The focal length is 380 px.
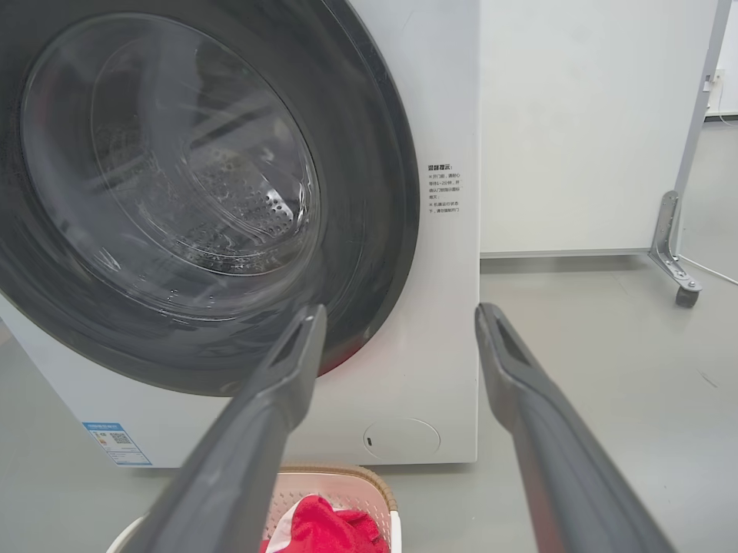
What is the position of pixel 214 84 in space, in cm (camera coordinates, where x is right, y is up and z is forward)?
(-14.2, 17.7, 38.0)

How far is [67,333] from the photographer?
0.47 m

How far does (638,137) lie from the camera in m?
0.81

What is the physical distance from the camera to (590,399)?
623 mm

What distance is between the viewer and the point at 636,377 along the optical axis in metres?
0.65

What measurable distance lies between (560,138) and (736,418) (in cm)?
66.0

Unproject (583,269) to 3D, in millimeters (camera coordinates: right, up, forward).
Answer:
(635, 24, 1059)

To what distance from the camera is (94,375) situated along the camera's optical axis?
20.38 inches

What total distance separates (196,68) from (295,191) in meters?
0.13

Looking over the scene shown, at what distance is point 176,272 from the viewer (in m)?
0.48

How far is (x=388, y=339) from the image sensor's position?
43.7 cm

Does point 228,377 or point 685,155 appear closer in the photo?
point 228,377

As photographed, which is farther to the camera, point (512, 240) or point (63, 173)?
point (512, 240)

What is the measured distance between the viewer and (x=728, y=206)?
1.24 meters

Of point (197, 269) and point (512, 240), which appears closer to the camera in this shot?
point (197, 269)

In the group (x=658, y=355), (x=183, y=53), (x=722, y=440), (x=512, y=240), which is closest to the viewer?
(x=183, y=53)

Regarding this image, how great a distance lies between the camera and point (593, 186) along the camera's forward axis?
2.875ft

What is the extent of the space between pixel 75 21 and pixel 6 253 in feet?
0.84

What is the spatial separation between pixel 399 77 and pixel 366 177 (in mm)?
84

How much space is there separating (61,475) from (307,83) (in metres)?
0.78

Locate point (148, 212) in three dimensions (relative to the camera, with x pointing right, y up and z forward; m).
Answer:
(-0.251, 0.072, 0.469)

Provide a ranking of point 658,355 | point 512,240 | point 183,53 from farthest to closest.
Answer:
point 512,240 > point 658,355 > point 183,53

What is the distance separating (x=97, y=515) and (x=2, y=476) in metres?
0.26
